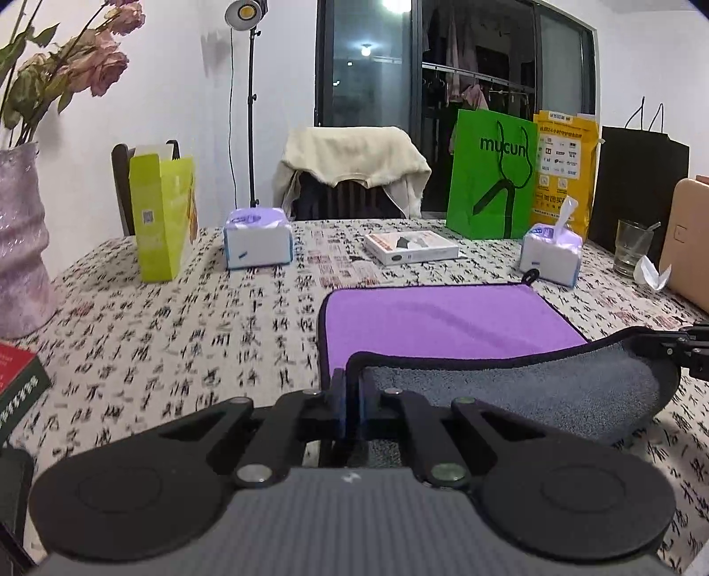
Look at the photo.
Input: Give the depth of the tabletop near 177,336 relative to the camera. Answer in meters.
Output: 0.304 meters
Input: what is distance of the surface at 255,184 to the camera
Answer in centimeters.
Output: 165.8 centimeters
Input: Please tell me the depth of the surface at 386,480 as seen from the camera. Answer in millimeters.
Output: 57 millimeters
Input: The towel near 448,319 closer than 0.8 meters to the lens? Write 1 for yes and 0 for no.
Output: 1
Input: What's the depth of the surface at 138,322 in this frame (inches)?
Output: 12.6 inches
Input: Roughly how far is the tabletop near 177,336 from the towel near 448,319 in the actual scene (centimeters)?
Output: 28.3 centimeters
